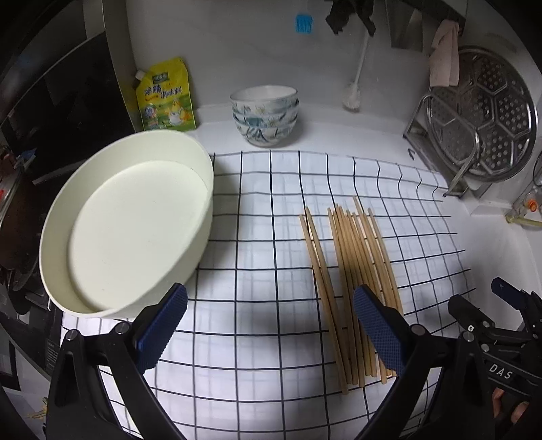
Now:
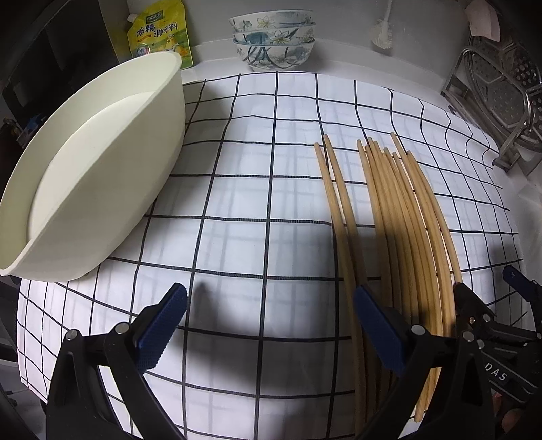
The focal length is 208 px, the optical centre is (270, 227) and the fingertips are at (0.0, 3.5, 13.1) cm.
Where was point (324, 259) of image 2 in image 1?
[309, 288]
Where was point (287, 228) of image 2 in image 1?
[287, 273]
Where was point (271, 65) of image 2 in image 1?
[264, 141]
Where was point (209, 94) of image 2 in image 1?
[220, 169]
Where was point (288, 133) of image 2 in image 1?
[281, 206]
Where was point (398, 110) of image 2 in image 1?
[359, 174]
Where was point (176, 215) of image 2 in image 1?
[217, 268]
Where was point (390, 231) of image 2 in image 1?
[347, 268]
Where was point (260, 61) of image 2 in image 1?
[256, 138]
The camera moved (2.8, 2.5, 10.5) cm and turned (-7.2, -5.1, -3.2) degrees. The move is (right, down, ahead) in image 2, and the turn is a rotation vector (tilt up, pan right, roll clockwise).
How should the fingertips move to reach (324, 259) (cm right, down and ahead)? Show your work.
Same point in image 1: (309, 288)
Lens distortion: small
Corrected for the turn = (309, 288) rotated by (7.2, 5.1, 3.2) degrees = (324, 264)
Parallax in y = 264 - 259 = 5 px, too small to triangulate
Estimated depth: about 13.3 cm
Right of the camera: about 3.6 cm
Down from the camera: about 2.1 cm
From the fingertips = (right, down, depth) - fingertips = (3.6, 2.1, 13.3) - (0.0, 3.5, 13.1) = (3.6, -1.4, 0.2) cm
Between the fingers? maybe
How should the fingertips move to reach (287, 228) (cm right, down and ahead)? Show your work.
Same point in image 1: (287, 273)
Lens distortion: small
Corrected for the turn = (287, 273) rotated by (7.2, 5.1, 3.2) degrees = (303, 248)
Parallax in y = 248 - 228 = 20 px
Pixels from centre = 248 - 227 = 21 px
Depth = (focal length * move down - pixels from centre * move ahead) / parallax = (208 * 2.5 - 21 * 10.5) / 20 = (520 - 220.5) / 20 = 299.5 / 20 = 15.0 cm
Right of the camera = (x - centre x) * depth / focal length = (287 - 270) * 15.0 / 208 = 1.2 cm
Down from the camera = (y - centre y) * depth / focal length = (228 - 227) * 15.0 / 208 = 0.1 cm
From the fingertips = (right, down, depth) - fingertips = (1.2, 0.1, 15.0) - (0.0, 3.5, 13.1) = (1.2, -3.4, 1.9) cm
Between the fingers? no
